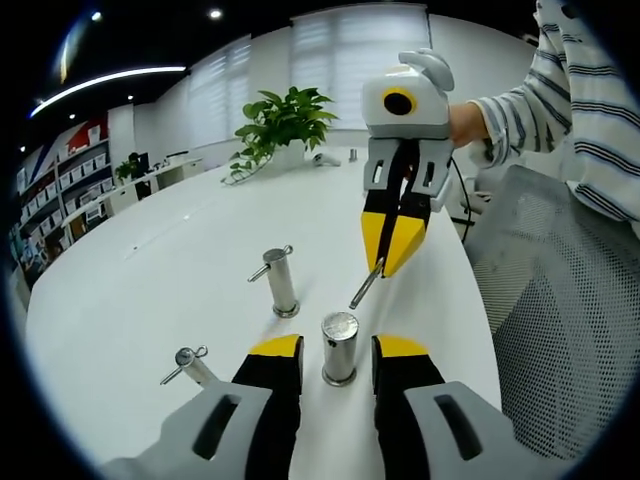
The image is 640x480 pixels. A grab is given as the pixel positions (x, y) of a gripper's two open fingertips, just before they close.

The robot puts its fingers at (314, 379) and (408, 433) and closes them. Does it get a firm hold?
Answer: No

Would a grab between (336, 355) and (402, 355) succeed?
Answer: No

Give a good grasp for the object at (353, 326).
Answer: [[306, 351], [372, 353]]

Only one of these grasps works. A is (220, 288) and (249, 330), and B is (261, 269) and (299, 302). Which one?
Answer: B

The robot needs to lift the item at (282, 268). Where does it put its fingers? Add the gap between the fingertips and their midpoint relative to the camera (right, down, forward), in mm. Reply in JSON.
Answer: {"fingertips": [[248, 308], [307, 272]], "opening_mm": 66, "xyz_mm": [-46, 38, 174]}

